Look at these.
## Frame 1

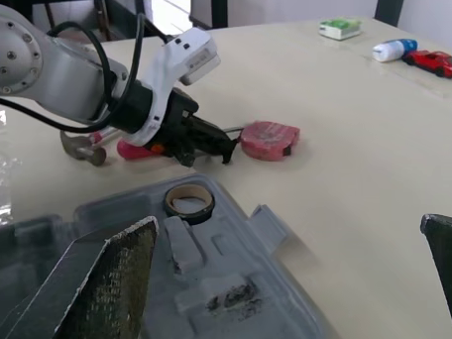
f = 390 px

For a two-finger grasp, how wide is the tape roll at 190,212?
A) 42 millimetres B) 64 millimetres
A) 42 millimetres
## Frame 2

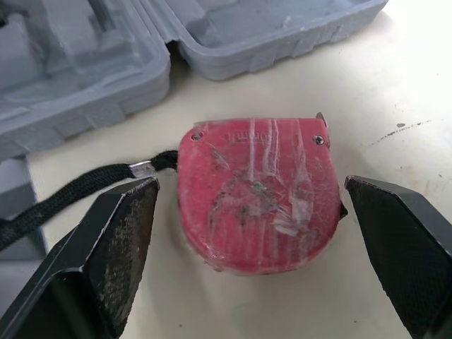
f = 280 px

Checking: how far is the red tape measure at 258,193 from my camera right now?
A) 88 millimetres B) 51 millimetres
A) 88 millimetres
